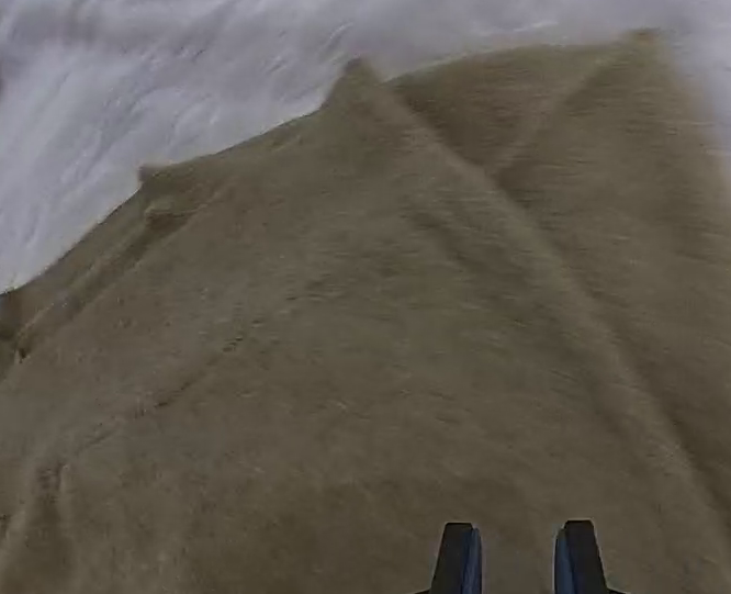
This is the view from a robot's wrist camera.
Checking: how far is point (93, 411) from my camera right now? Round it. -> 25 cm
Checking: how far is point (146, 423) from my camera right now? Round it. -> 23 cm
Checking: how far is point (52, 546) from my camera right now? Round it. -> 23 cm
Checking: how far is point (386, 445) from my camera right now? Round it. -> 18 cm
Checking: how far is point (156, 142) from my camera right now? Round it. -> 30 cm
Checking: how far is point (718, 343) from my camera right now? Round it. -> 14 cm
